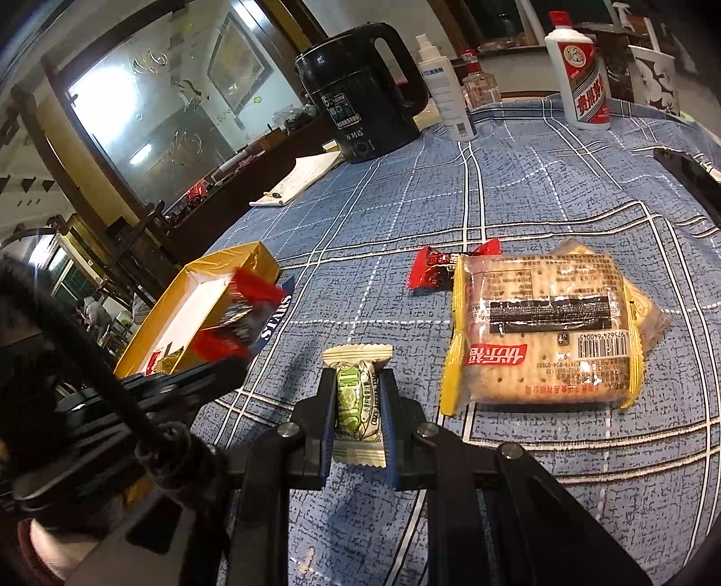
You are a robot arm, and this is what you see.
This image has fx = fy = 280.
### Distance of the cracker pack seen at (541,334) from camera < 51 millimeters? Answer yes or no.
No.

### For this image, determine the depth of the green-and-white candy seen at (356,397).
105 millimeters.

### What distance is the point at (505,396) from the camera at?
98 millimeters.

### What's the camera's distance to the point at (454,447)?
69 millimeters.

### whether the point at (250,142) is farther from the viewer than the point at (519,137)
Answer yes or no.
Yes.

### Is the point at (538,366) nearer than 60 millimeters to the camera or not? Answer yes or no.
No.

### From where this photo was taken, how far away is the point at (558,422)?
89 millimeters.

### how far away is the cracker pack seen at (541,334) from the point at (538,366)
14 millimeters.

